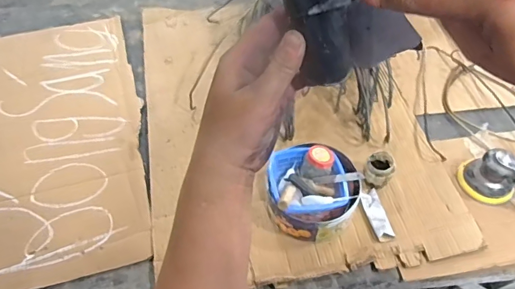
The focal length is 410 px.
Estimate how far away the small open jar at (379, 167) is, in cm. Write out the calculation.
Edges: (379, 151), (379, 189)
True size ≈ 8.1 cm
Size in the image = 189 - 151 = 38 px
Depth = focal length * true size / size in the image = 410 * 8.1 / 38 = 87.4 cm
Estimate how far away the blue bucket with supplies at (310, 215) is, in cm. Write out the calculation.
Edges: (313, 143), (313, 241)
True size ≈ 20.2 cm
Size in the image = 241 - 143 = 98 px
Depth = focal length * true size / size in the image = 410 * 20.2 / 98 = 84.5 cm
